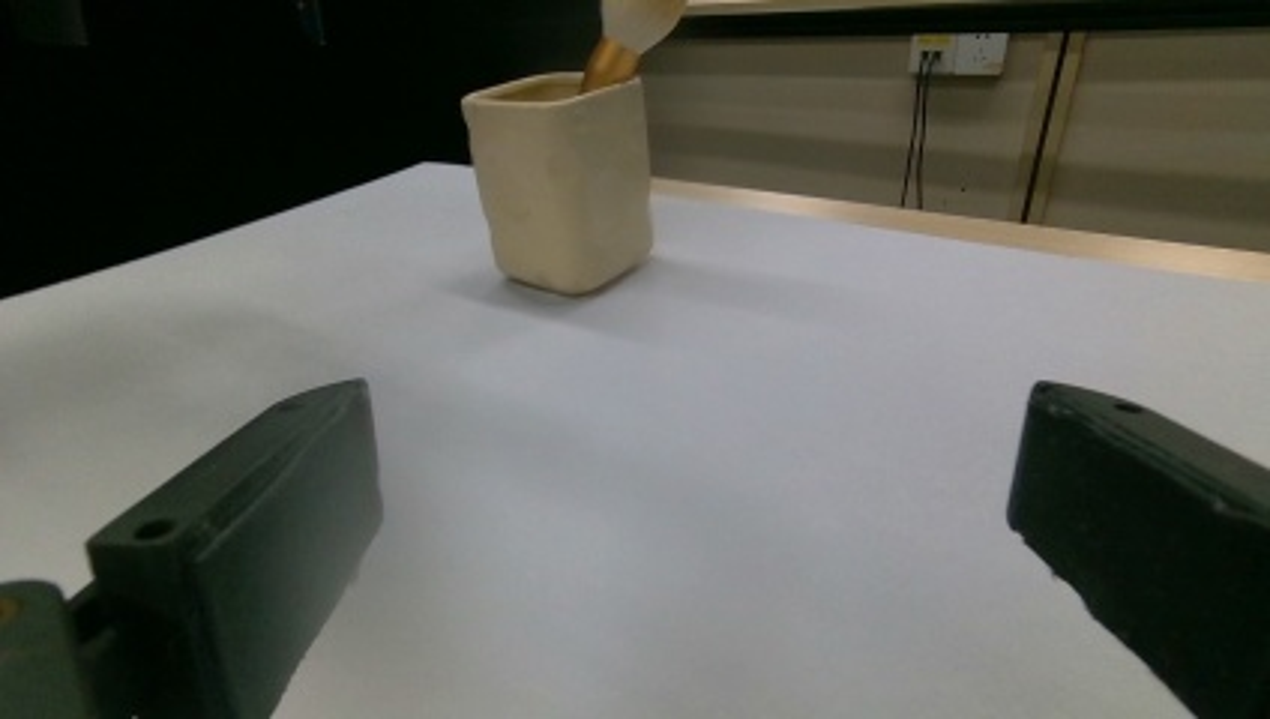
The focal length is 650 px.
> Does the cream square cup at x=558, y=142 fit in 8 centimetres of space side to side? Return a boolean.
False
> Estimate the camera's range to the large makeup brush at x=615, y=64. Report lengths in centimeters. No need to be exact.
35 centimetres
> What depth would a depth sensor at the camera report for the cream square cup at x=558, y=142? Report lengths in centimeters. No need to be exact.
33 centimetres
